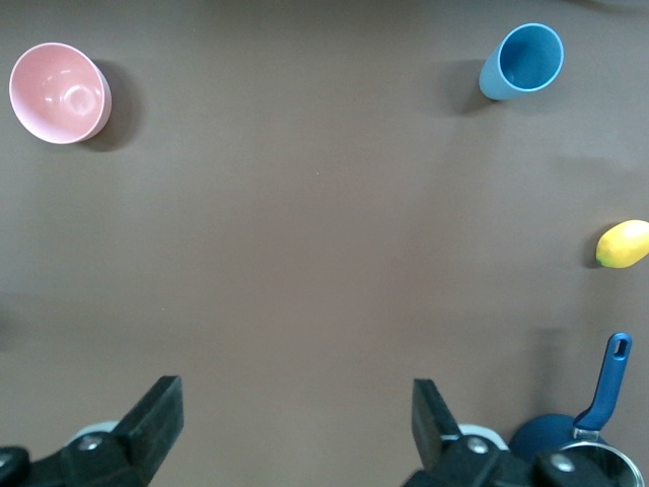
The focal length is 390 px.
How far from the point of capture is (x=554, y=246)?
60.7 cm

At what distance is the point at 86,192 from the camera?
61.9cm

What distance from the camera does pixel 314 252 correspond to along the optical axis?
0.62 meters

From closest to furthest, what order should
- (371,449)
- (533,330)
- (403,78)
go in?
(403,78), (533,330), (371,449)

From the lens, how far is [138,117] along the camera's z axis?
59.8cm

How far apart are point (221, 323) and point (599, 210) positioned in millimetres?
621

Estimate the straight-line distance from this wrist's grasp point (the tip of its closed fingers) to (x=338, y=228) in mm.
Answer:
460

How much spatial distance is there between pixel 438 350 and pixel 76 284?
60.6cm

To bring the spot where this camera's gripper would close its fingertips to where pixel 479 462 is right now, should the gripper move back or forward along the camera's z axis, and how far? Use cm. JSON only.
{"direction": "back", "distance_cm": 6.7}

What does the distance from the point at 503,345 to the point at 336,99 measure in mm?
470

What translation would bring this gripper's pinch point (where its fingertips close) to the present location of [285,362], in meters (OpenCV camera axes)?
(-0.058, 0.136, 0.488)

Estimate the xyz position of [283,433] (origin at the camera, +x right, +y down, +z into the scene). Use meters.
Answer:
(-0.075, 0.325, 0.672)

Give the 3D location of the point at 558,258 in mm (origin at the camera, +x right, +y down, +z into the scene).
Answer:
(362, 21, 610)

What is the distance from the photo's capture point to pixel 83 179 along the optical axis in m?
0.62

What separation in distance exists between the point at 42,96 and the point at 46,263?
0.26m

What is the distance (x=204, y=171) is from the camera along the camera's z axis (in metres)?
0.61

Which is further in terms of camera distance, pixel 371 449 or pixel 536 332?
pixel 371 449

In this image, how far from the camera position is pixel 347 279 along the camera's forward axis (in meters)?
0.63

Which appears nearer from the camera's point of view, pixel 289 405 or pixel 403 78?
pixel 403 78

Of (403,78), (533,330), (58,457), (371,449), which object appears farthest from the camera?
(371,449)

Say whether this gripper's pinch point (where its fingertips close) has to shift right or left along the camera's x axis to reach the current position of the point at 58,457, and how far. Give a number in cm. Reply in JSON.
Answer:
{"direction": "left", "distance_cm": 5.9}

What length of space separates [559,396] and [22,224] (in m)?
0.92

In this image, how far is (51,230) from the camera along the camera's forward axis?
63.1 centimetres

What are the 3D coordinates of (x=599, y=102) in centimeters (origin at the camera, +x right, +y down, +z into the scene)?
(40.2, -20.9, 57.2)

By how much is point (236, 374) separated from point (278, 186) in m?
0.32

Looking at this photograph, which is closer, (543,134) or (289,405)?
(543,134)

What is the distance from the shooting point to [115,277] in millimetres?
640
